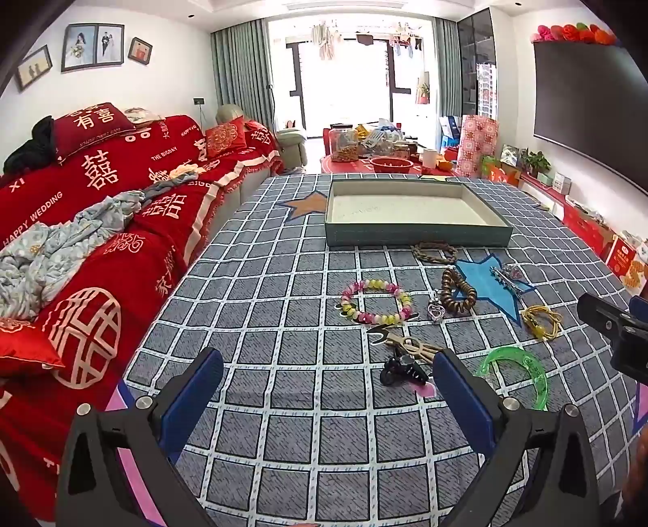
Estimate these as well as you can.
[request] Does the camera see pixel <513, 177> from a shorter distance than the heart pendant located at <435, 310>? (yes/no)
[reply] no
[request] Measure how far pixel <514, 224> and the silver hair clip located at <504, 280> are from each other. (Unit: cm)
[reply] 22.1
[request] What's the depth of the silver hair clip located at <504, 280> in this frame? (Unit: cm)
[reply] 25.2
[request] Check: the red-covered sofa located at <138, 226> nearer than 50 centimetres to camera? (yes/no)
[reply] no
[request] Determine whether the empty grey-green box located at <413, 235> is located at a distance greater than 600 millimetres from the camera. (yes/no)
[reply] no
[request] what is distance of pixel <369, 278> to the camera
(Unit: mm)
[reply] 284
